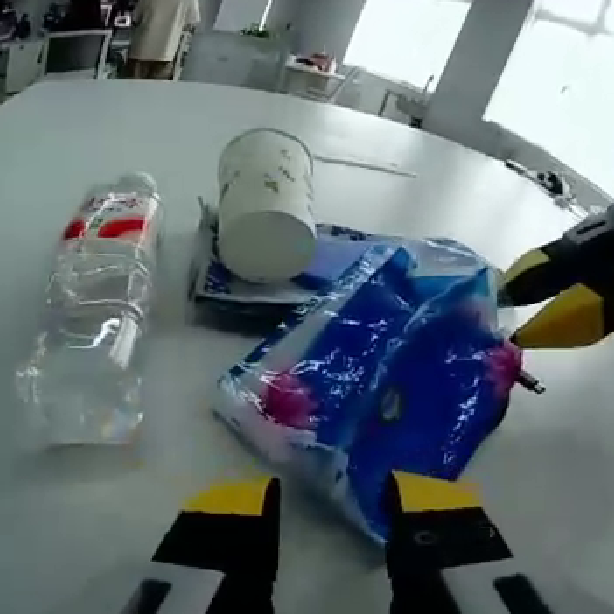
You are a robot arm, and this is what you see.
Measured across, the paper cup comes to 50 mm.
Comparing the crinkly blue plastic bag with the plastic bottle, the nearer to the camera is the plastic bottle.
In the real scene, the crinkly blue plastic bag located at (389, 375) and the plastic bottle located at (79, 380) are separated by 125 mm, point to point.
